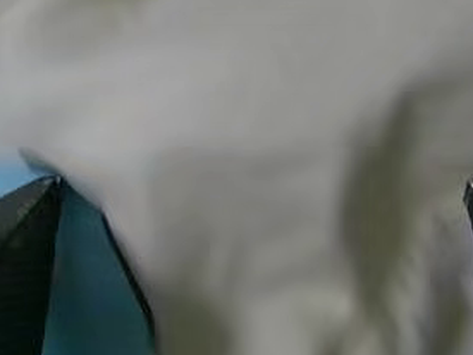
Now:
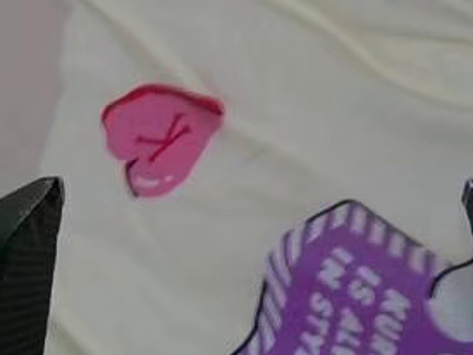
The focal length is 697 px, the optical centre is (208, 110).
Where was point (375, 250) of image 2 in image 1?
hidden
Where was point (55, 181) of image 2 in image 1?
on the gripper
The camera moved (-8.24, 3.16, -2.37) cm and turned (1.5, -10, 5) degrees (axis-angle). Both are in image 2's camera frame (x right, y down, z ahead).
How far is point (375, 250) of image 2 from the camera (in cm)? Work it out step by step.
Match in image 1: hidden, so can't triangulate
Depth by eye ≈ 25.1 cm
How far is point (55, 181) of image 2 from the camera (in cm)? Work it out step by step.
Match in image 1: it moves with the camera, so can't triangulate
Depth by eye ≈ 11.3 cm
